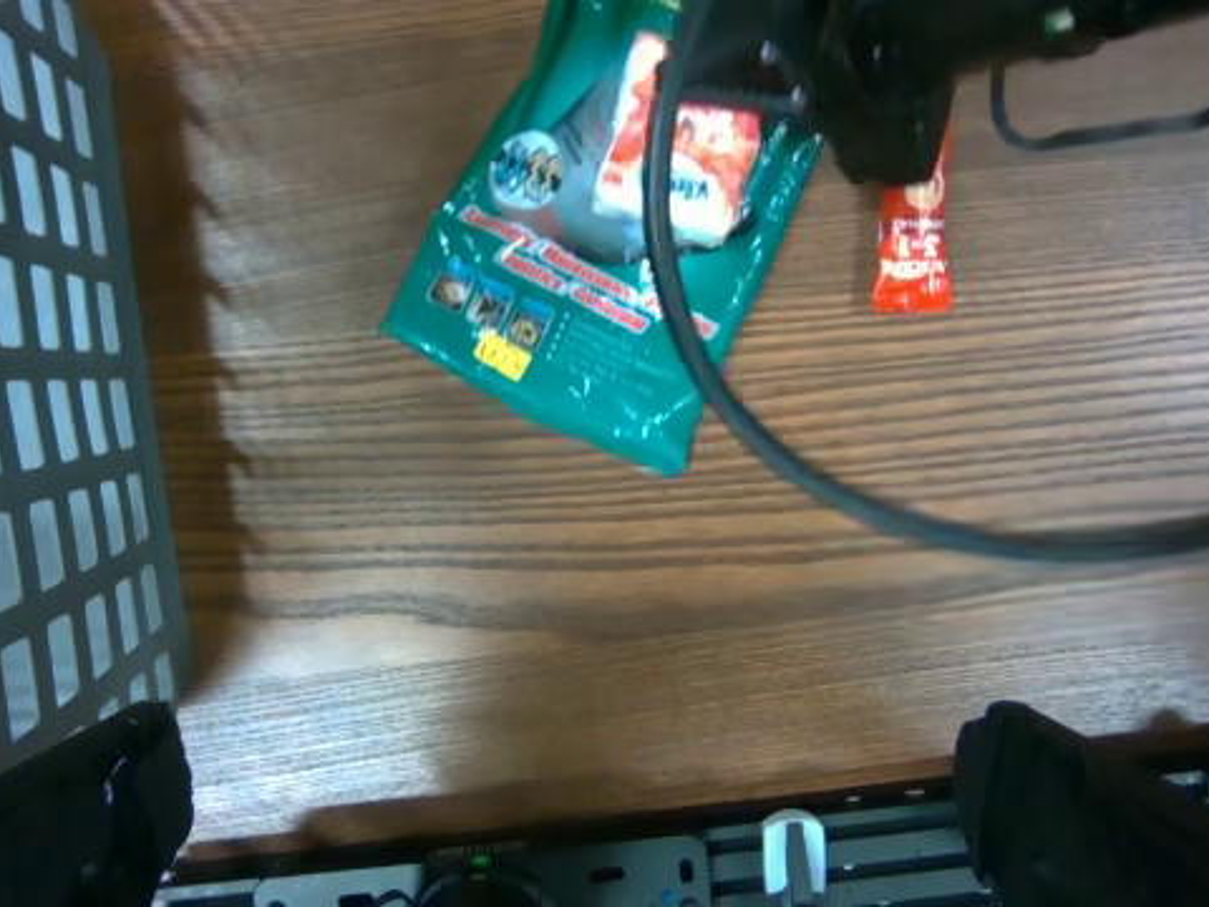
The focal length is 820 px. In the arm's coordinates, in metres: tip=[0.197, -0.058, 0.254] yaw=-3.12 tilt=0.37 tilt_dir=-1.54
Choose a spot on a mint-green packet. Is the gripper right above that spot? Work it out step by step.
Mint-green packet: pixel (522, 306)
Going straight down, the gripper lands at: (583, 480)
Offset right in the image: about -0.025 m
Offset up in the image: about 0.074 m
Image right, in the arm's axes = (cos(yaw), sin(yaw)) = (cos(-3.12), sin(-3.12)) = (-1.000, -0.022)
Image up, in the arm's axes = (-sin(yaw), cos(yaw)) = (0.022, -1.000)
Move = offset right * image right + offset up * image up = -0.025 * (-1.000, -0.022) + 0.074 * (0.022, -1.000) = (0.027, -0.073) m
Goal = tip + move = (0.197, -0.058) + (0.027, -0.073) = (0.224, -0.131) m
Distance to move = sqrt(0.027^2 + (-0.073)^2) = 0.078 m
Lined up (within 0.02 m)? 0.078 >= 0.02, so no
